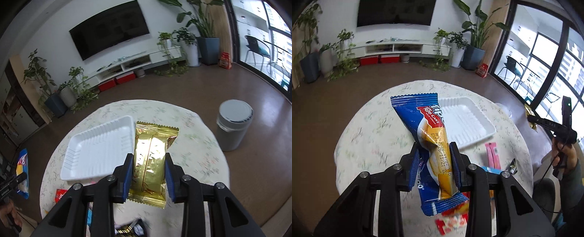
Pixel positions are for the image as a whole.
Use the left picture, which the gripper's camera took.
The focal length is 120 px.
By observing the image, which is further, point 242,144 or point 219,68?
point 219,68

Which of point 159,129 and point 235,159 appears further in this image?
point 235,159

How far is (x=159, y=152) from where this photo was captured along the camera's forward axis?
0.110 metres

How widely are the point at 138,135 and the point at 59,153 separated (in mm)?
497

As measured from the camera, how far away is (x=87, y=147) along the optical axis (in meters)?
0.370

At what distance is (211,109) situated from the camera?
0.990 metres

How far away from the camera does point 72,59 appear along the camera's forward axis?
1.682m

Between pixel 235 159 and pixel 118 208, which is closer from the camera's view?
pixel 118 208

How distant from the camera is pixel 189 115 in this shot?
33.9 cm

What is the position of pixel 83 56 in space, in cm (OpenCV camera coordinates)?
(-116.3, -118.6, 171.4)

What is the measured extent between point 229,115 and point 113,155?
570mm

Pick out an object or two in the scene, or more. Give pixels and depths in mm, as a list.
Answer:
- gold foil packet (150, 156): 109 mm

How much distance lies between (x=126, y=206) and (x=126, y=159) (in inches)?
7.18

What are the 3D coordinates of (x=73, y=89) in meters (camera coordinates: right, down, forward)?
(-1.314, -0.557, 1.733)

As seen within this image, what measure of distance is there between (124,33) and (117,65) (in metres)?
0.652

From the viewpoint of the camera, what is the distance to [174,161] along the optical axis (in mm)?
247

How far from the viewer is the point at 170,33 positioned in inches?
64.16

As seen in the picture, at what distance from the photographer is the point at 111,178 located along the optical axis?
7.2 centimetres
